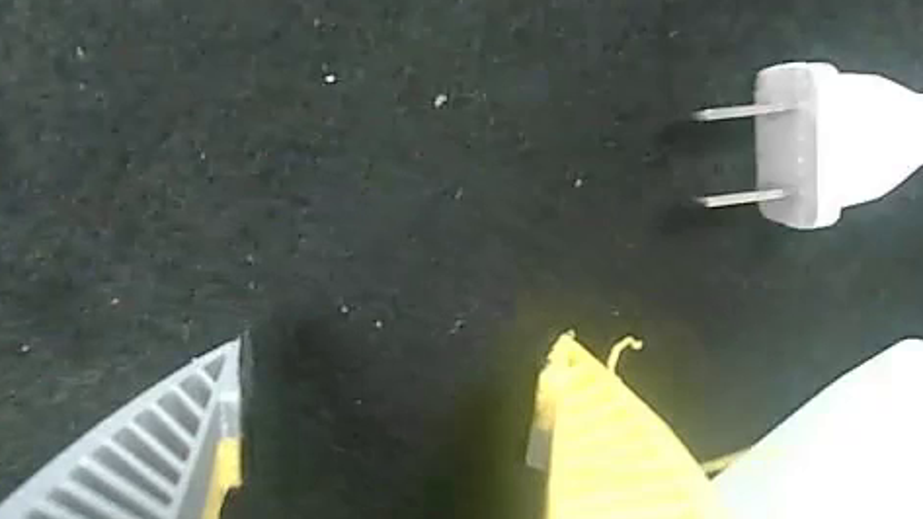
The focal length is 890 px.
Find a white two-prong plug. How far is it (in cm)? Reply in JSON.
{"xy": [840, 135], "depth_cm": 12.7}
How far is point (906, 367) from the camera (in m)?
0.143
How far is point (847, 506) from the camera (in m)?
0.134
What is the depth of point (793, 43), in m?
0.137
